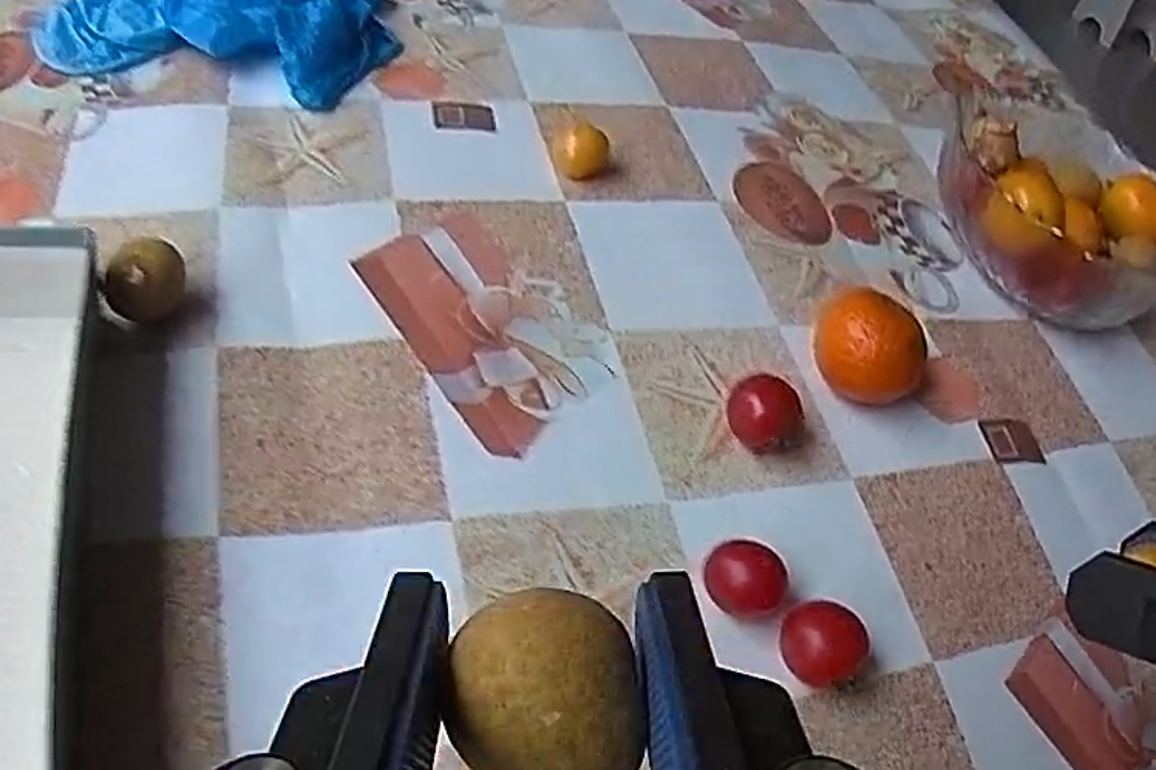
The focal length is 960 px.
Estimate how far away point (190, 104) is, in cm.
35.8
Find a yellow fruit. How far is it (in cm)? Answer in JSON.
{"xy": [580, 147], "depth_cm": 35.6}
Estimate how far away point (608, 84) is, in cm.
41.7
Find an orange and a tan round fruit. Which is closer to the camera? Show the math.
Orange: at (872, 350), depth ≈ 29.0 cm
Tan round fruit: at (546, 705), depth ≈ 10.1 cm
Depths: 10.1 < 29.0
Closer: tan round fruit
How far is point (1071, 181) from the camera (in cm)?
39.1
